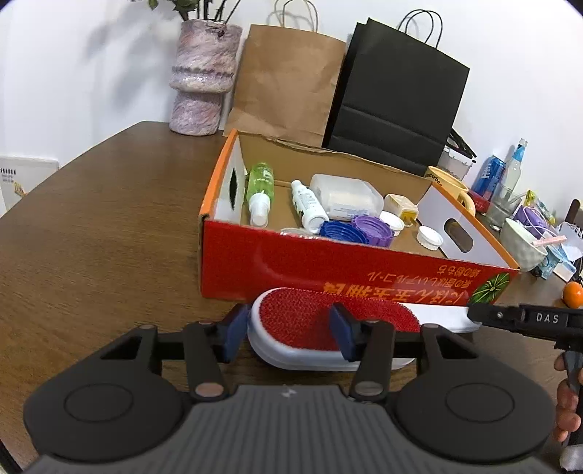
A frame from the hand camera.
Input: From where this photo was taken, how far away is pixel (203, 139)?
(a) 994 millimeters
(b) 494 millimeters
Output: b
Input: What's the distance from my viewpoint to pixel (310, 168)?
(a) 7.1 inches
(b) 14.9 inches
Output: b
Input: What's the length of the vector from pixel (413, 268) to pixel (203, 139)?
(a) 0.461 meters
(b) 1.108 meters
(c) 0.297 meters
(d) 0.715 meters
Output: a
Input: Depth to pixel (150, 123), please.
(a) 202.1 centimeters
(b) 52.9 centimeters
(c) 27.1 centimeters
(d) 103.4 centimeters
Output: b
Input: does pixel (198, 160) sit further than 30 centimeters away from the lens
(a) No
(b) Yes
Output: b
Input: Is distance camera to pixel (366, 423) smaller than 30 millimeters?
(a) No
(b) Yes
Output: a
